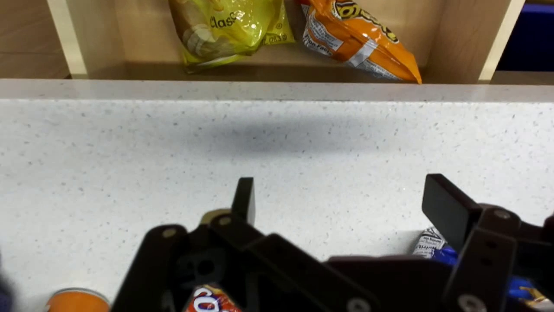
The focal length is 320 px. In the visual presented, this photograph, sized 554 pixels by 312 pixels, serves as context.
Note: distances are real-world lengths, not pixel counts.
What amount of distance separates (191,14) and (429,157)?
0.786 feet

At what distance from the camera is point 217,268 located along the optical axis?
0.357 feet

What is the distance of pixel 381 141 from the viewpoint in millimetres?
242

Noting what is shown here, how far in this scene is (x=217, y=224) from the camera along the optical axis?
109mm

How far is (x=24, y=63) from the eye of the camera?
34.1 cm

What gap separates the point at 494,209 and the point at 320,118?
0.130m

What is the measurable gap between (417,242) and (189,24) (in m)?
0.303

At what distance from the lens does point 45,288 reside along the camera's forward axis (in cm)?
30.1

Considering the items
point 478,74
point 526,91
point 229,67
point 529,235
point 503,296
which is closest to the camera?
point 503,296

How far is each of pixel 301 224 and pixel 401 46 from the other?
17.6 cm

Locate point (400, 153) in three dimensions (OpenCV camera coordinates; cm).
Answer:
(9.5, 0.1, 25.0)

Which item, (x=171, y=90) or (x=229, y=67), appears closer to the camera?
(x=171, y=90)

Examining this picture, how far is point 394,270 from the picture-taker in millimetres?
90

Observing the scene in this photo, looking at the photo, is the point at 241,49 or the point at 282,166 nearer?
the point at 282,166

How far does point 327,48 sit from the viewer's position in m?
0.266

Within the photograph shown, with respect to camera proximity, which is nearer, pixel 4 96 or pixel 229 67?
pixel 4 96

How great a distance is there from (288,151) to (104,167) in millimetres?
136

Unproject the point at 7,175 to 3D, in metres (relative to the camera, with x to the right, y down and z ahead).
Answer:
(-0.197, 0.017, 0.228)

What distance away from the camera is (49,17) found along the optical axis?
0.532 meters

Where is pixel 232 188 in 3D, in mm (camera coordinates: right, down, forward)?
(-38, 29, 254)

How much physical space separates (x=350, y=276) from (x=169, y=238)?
58 millimetres

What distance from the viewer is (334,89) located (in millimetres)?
240

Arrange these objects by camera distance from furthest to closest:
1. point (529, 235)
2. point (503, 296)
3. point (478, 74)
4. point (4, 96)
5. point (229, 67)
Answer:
point (229, 67) → point (478, 74) → point (4, 96) → point (529, 235) → point (503, 296)
